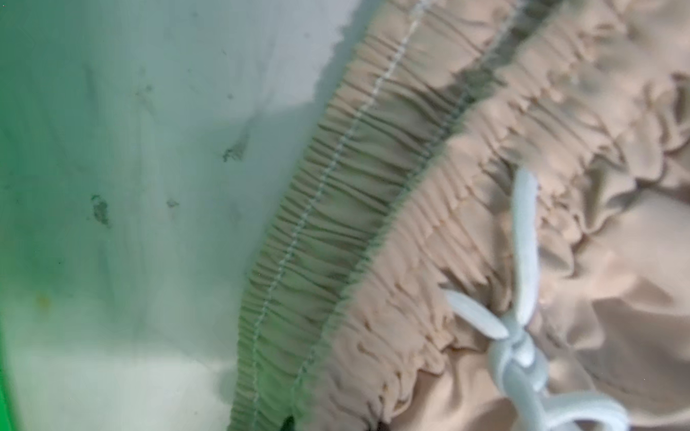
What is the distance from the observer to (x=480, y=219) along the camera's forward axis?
83 mm

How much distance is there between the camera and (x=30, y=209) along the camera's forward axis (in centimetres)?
9.4

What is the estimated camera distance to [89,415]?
10.7 centimetres

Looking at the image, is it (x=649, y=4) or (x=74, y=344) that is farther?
(x=74, y=344)

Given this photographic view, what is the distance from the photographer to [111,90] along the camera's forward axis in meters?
0.089

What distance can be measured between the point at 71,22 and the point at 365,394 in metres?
0.112

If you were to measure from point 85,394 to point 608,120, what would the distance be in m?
0.157

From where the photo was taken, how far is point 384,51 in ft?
0.278

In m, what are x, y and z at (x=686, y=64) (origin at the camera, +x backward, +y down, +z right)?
(-0.070, -0.027, 0.065)

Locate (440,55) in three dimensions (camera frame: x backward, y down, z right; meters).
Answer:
(-0.081, -0.034, 0.021)

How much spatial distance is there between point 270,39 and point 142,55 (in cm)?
3.3

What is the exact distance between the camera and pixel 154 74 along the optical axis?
0.088m

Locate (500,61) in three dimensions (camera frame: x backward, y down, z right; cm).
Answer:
(-7.8, -3.1, 3.4)

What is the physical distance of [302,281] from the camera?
9.3 cm

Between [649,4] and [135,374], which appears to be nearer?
[649,4]

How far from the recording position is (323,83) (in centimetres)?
9.0

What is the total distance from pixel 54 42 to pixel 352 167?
8.0 centimetres

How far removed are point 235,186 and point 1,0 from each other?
69mm

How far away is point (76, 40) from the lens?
0.086 metres

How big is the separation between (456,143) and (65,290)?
115mm
